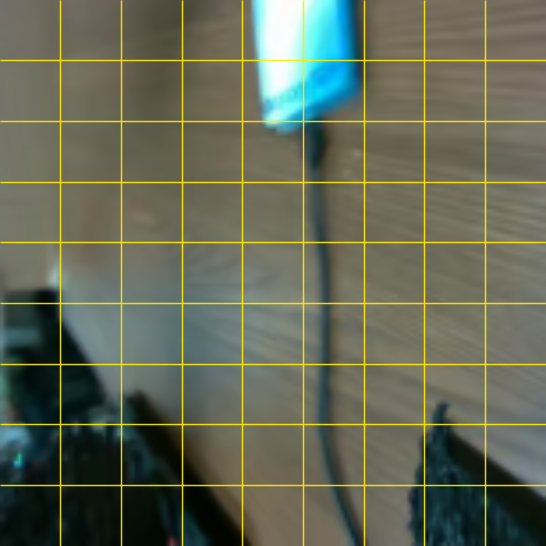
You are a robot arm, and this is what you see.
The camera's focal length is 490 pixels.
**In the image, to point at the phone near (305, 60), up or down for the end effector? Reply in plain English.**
Up, toward the phone near (305, 60).

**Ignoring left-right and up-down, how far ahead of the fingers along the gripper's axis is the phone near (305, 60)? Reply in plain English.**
Around 198 mm to go.

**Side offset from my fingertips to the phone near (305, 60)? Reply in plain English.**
Just about 16 mm to the right.

